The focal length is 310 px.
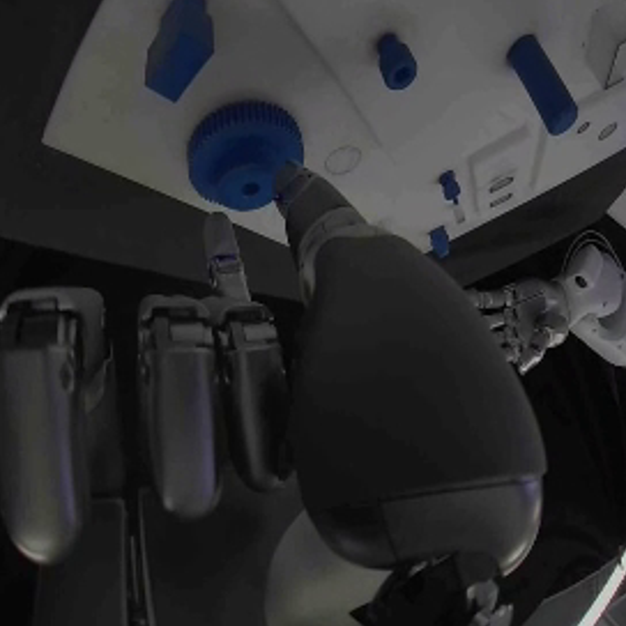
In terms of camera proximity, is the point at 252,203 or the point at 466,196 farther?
the point at 466,196

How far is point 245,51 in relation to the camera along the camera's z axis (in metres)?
0.099

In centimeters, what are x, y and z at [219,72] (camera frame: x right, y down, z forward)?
(-3.7, -7.6, 10.4)

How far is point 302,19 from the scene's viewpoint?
80mm

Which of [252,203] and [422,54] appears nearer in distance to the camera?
[422,54]

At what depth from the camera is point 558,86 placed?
3.66 inches

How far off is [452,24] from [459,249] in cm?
38.1

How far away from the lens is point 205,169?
0.131 meters

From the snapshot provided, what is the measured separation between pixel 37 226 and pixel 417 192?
0.947 ft

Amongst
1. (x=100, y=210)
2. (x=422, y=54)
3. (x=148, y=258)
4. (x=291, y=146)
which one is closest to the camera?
(x=422, y=54)

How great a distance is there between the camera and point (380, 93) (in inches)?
4.64

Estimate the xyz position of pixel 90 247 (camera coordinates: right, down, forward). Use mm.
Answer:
(-167, -36, 193)

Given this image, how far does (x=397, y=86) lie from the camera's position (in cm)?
9.7

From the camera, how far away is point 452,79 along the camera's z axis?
11.6 centimetres

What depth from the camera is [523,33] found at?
0.095 m

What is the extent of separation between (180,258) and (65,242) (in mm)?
96

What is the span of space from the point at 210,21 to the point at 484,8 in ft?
0.334

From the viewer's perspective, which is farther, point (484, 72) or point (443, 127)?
point (443, 127)

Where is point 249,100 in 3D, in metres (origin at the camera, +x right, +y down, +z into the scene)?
(-0.028, -0.075, 0.120)

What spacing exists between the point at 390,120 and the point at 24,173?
19.7 centimetres

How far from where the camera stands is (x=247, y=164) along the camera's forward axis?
12.9cm

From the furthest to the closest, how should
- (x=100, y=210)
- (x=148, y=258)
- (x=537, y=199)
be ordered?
(x=537, y=199) > (x=148, y=258) > (x=100, y=210)

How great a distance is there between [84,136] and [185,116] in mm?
50
